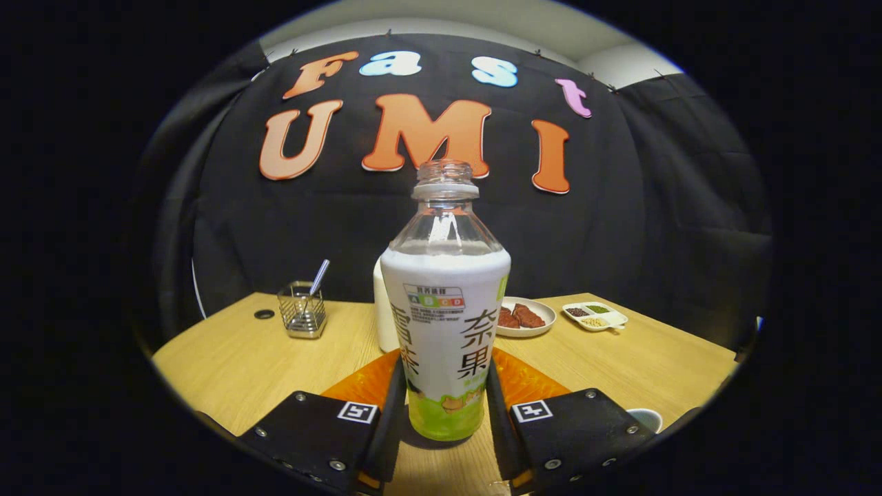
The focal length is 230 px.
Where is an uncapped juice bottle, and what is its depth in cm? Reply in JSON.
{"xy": [446, 324], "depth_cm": 8.4}
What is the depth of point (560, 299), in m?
0.62
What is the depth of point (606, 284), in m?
0.76
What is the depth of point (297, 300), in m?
0.31
